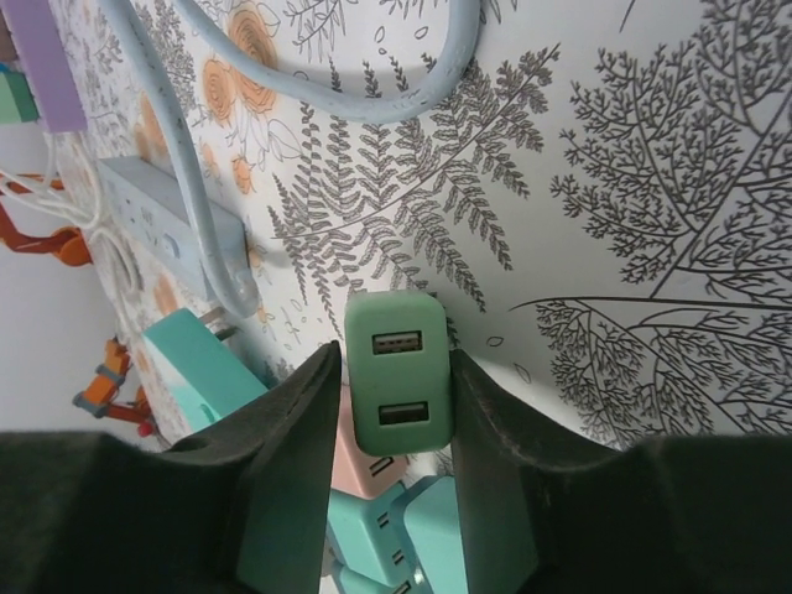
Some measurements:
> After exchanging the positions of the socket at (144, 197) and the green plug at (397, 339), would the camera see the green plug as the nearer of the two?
no
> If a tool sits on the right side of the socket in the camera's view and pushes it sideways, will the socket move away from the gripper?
yes
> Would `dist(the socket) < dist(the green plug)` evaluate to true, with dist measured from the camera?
no
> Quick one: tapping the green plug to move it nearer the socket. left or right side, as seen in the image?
right
